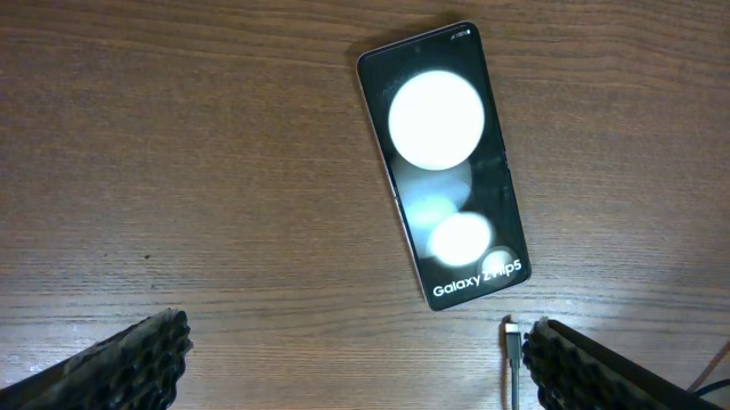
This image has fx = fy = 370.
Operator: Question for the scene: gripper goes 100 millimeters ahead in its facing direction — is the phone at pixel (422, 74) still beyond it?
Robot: yes
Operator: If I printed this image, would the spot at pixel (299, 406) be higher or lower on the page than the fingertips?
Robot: lower
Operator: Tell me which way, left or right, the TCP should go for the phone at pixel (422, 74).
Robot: right
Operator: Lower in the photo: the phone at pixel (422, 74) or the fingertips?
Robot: the fingertips
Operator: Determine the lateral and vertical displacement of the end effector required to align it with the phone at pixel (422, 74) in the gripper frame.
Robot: right 32 millimeters, then up 47 millimeters
